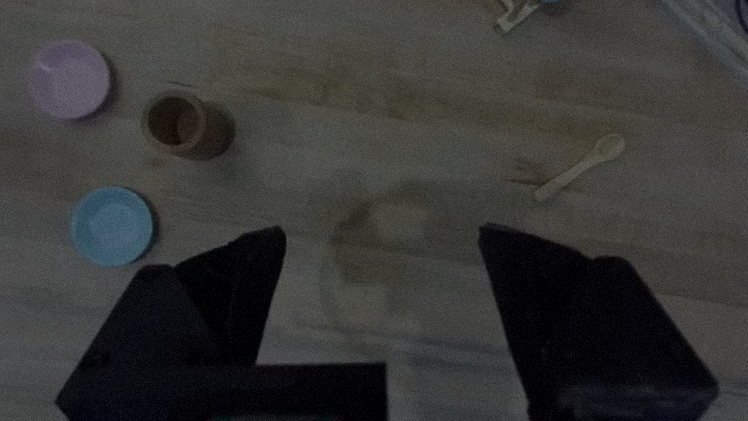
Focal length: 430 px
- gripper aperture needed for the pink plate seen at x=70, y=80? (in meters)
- 0.084 metres
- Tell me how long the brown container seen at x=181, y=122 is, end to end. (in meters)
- 0.083 metres
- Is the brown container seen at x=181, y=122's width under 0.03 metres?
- No
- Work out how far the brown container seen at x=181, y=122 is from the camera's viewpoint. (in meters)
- 0.422 metres
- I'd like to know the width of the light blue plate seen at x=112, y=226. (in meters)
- 0.085 metres
